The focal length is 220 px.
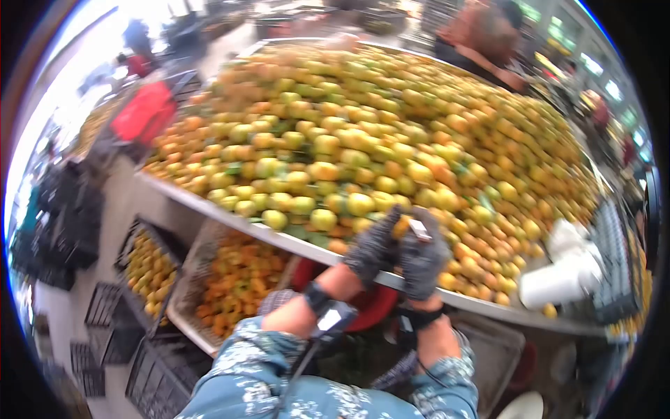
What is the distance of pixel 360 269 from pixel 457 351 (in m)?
0.23

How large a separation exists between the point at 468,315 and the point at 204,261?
0.88 m

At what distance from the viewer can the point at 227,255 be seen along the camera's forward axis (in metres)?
0.68

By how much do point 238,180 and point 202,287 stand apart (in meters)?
0.51

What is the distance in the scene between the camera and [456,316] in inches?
20.10

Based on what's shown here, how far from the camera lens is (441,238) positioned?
285mm

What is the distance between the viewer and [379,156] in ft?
1.54

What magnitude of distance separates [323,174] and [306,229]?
125 mm

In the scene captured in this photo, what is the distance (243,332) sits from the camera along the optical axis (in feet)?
0.95

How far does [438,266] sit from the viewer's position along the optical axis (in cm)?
28.3

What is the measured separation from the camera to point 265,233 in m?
0.44

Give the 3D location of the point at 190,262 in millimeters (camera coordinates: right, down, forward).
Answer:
(-490, 138, 606)

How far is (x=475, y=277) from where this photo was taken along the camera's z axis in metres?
0.40

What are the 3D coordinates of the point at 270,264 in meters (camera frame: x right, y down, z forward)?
(-0.212, 0.140, 0.689)

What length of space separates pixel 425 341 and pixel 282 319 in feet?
0.77

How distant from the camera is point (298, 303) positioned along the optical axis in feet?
1.02

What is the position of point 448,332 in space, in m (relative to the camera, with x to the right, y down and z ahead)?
(0.191, 0.183, 0.285)
